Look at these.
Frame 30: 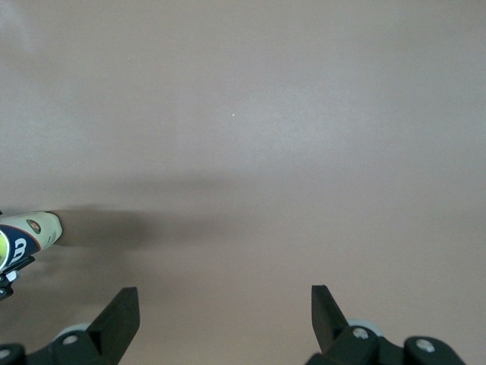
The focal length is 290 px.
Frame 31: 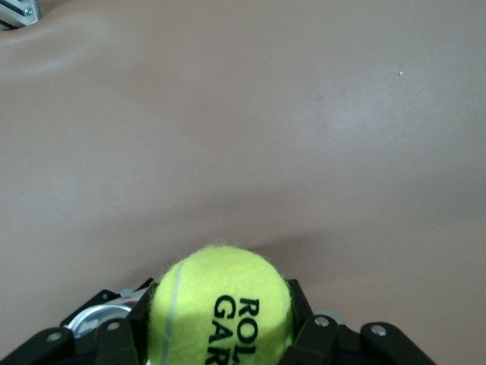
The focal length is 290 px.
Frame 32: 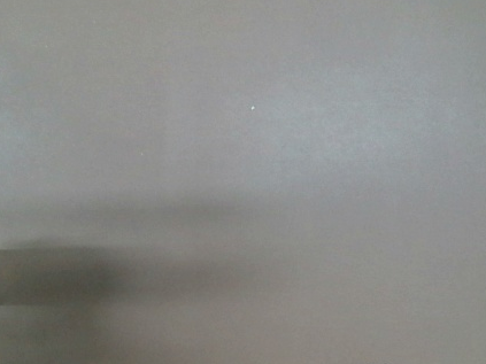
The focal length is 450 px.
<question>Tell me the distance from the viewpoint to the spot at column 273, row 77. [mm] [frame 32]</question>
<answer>578</answer>
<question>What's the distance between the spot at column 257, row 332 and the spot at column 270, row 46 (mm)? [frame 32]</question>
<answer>378</answer>
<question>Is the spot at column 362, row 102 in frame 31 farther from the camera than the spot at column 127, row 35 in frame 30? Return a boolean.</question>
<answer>false</answer>
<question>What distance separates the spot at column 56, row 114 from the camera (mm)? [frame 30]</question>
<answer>566</answer>
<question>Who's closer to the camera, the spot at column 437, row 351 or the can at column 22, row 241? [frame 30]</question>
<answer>spot at column 437, row 351</answer>
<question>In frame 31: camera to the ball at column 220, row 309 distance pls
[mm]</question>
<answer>114</answer>
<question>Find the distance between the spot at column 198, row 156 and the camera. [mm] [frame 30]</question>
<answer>581</answer>
